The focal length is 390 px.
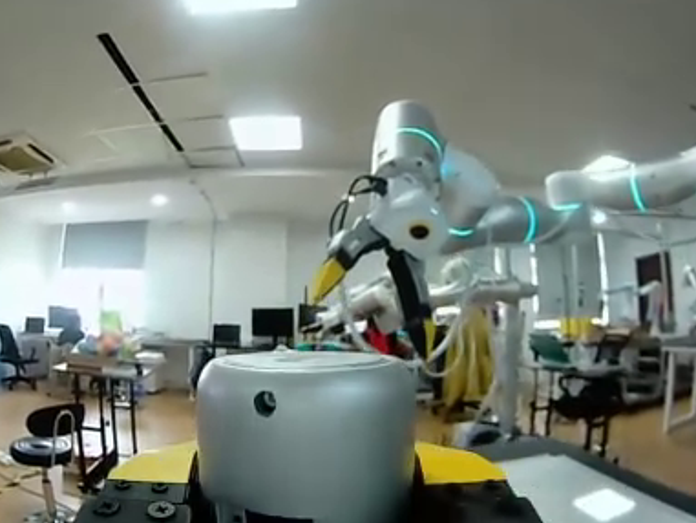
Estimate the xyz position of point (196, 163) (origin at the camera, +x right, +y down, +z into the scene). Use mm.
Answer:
(-1582, -1053, 3780)

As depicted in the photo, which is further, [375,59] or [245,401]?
[375,59]

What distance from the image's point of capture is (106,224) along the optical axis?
445.7cm

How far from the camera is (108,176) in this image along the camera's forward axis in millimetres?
3646

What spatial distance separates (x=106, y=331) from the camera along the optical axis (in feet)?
5.897

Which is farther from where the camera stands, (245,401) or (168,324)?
(168,324)

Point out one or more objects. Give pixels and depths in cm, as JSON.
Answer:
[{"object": "probe", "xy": [305, 469], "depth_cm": 6.5}]

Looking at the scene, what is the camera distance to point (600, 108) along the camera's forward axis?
252.6 cm

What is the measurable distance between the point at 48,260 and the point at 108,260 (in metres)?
1.213

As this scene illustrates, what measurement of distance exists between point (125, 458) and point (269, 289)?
284.2cm

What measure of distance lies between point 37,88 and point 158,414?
3.331 m

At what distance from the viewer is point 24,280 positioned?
3.929 meters

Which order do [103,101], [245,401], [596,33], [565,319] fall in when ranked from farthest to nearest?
[565,319] > [103,101] > [596,33] > [245,401]

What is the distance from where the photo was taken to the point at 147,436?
272.3 centimetres

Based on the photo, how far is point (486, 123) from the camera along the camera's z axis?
3.026 m

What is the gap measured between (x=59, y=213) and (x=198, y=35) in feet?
12.715

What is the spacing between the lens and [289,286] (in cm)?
471.1

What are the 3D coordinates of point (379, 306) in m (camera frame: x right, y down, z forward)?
(0.132, 0.188, 1.622)
